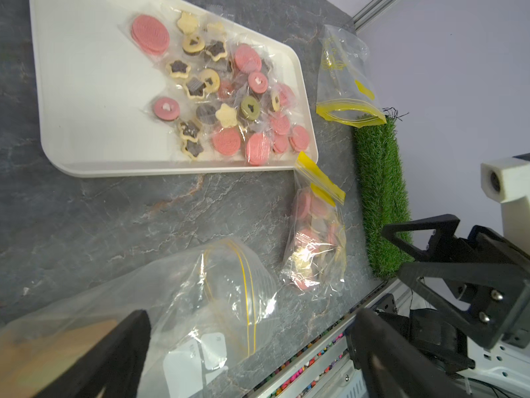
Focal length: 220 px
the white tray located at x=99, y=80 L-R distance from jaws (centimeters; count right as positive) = -16
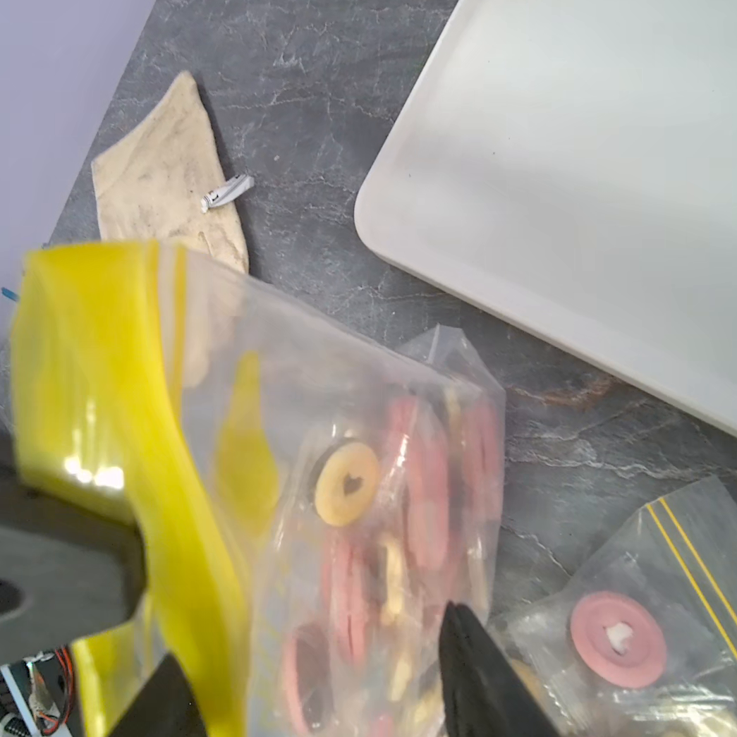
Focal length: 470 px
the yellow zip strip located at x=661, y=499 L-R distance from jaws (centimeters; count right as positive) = +14
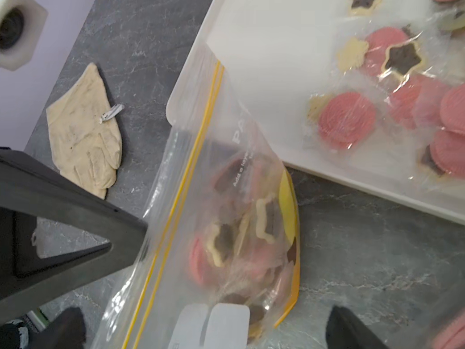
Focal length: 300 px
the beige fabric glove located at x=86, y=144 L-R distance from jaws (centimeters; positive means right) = -18
